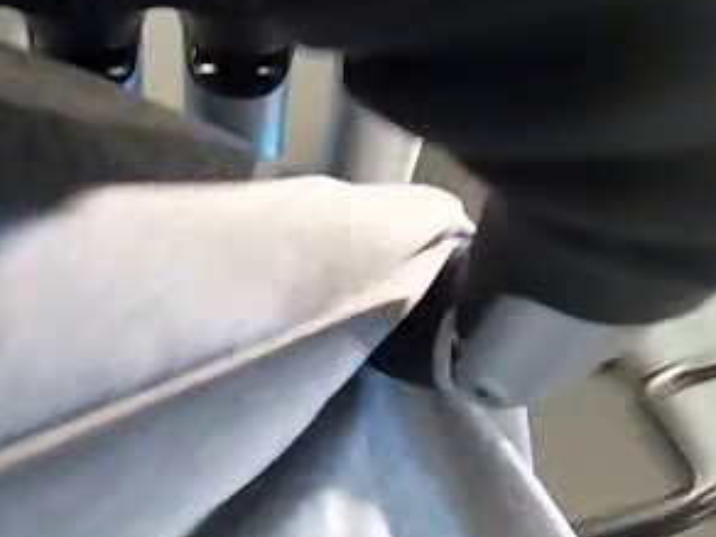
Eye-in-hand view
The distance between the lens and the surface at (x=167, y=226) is 86 mm.
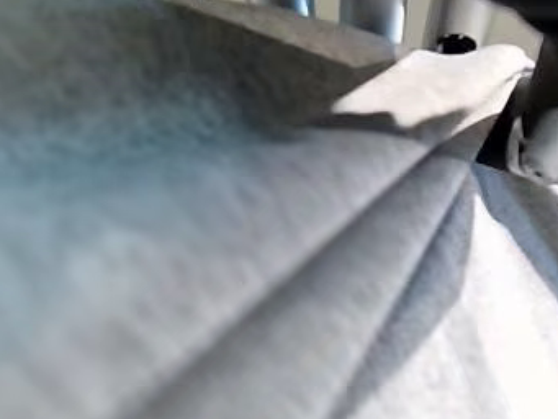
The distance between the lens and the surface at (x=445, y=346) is 86 mm.
